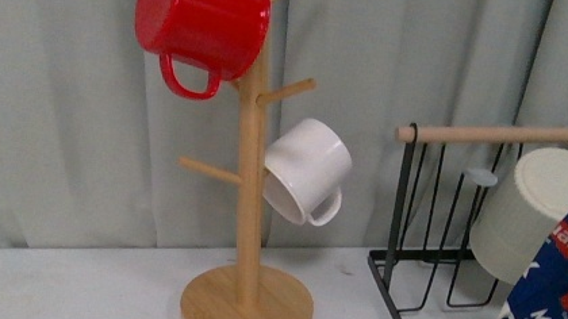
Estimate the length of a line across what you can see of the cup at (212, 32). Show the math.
True span ≈ 8.8 cm
Edge pixels: (136, 8), (260, 48)
Apparent span = sqrt((260 - 136)^2 + (48 - 8)^2) = 130 px
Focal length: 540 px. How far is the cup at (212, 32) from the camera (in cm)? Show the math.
Distance = focal length * true span / apparent span = 540 * 8.8 / 130 = 36.6 cm
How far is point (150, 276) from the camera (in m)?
0.58
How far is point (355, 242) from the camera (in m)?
0.63
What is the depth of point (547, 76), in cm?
51.1
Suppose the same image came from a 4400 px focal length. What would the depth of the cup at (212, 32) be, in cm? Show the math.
Distance = focal length * true span / apparent span = 4400 * 8.8 / 130 = 297.8 cm
